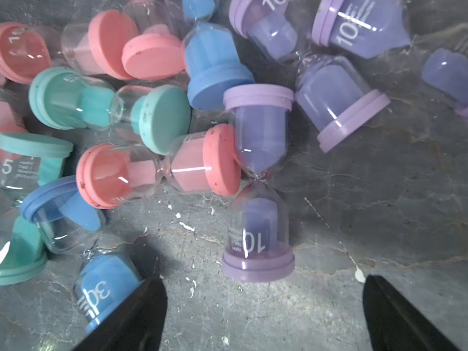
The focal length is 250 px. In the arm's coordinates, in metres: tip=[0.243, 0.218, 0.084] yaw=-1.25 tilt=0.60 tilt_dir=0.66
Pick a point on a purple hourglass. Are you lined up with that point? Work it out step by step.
Purple hourglass: pixel (257, 226)
Spot straight below the gripper: (284, 253)
Gap right in the image ≈ -0.015 m
Gap up in the image ≈ 0.013 m
Image right, in the arm's axes = (cos(yaw), sin(yaw)) = (cos(-1.25), sin(-1.25)) = (0.315, -0.949)
Image up, in the arm's axes = (-sin(yaw), cos(yaw)) = (0.949, 0.315)
Move = gap right × image right + gap up × image up = -0.015 × (0.315, -0.949) + 0.013 × (0.949, 0.315) = (0.008, 0.018) m
Goal = tip + move = (0.243, 0.218) + (0.008, 0.018) = (0.251, 0.236) m
Length of the move = √(0.008² + 0.018²) = 0.01970 m
Lined up (within 0.02 m)? 0.01970 < 0.02, so yes
